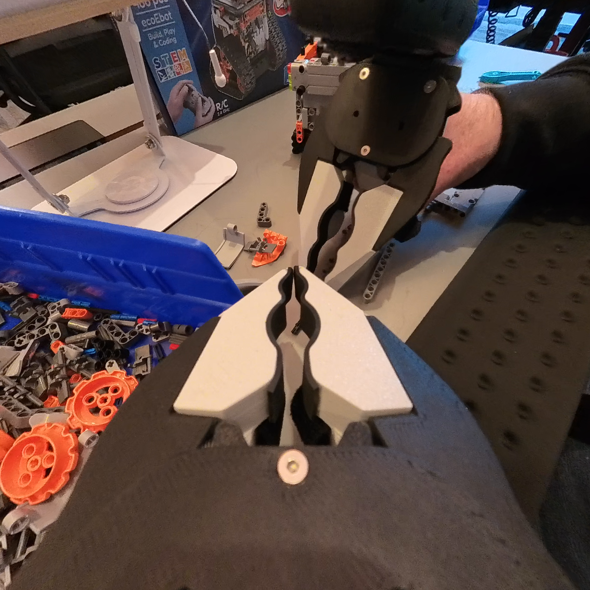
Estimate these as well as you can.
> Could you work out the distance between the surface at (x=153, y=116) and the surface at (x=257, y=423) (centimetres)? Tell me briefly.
From the surface at (x=153, y=116) to the surface at (x=257, y=423) it is 36.8 centimetres.
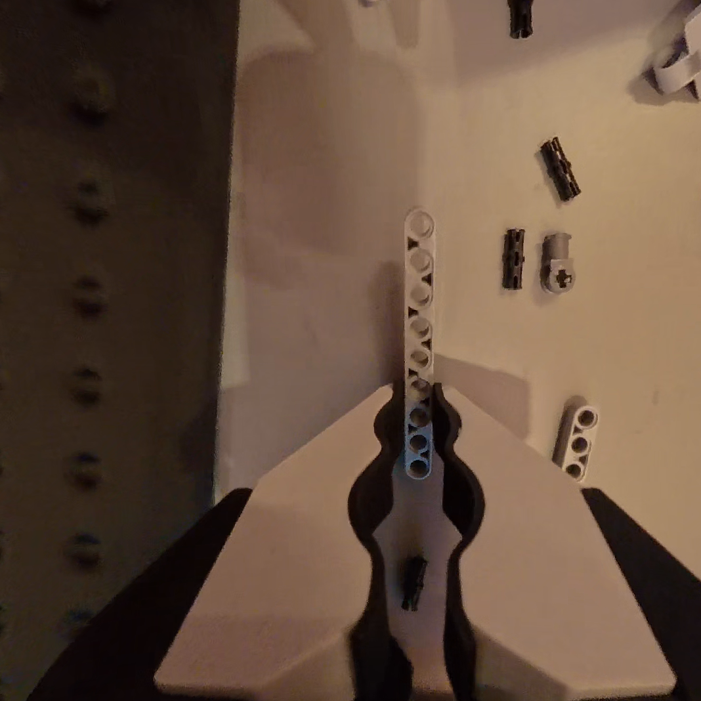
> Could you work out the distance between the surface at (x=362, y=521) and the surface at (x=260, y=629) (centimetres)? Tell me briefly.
From the surface at (x=362, y=521) to the surface at (x=260, y=629) it is 3.0 centimetres.
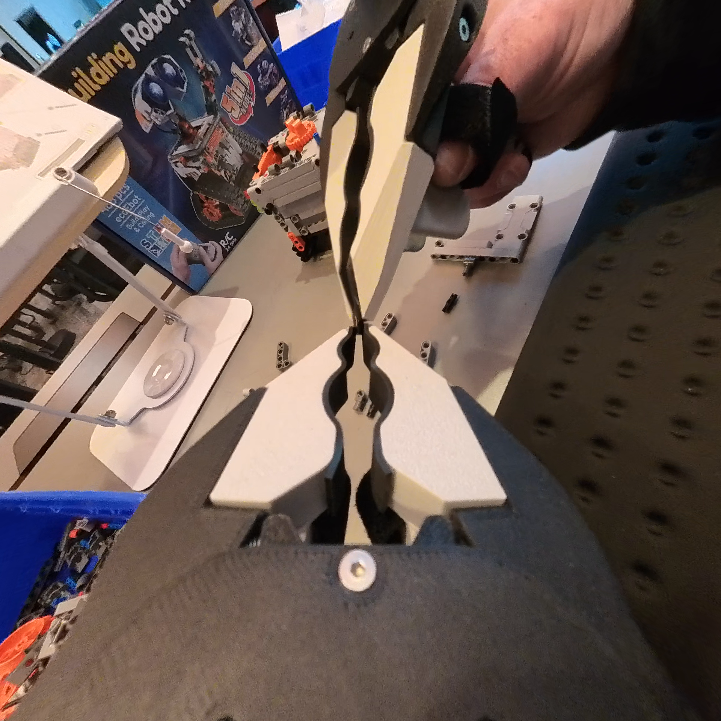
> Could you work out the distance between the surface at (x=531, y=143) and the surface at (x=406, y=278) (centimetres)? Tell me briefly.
From the surface at (x=531, y=143) to the surface at (x=406, y=278) it is 12.9 centimetres.
